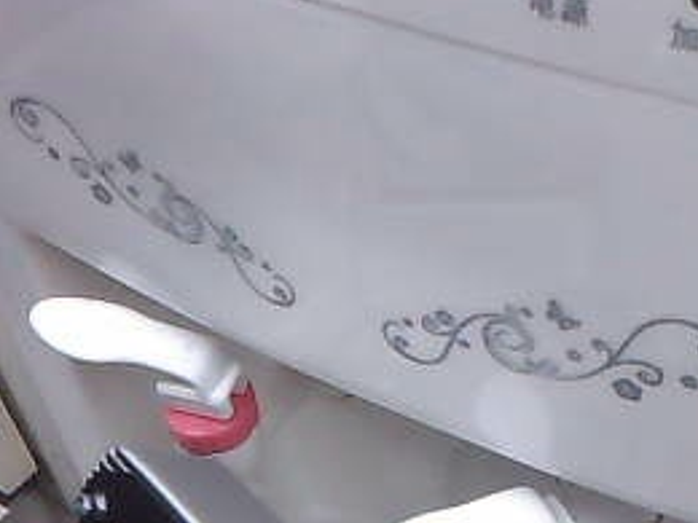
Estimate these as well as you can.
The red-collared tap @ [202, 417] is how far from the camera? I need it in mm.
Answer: 343mm
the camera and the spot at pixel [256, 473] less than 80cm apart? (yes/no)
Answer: Yes
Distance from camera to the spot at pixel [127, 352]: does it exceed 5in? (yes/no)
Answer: Yes
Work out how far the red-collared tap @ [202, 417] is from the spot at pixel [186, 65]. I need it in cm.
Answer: 11.9cm
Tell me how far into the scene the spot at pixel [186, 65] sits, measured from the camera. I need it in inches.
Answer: 10.1in
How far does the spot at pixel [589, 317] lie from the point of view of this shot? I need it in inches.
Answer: 9.0in
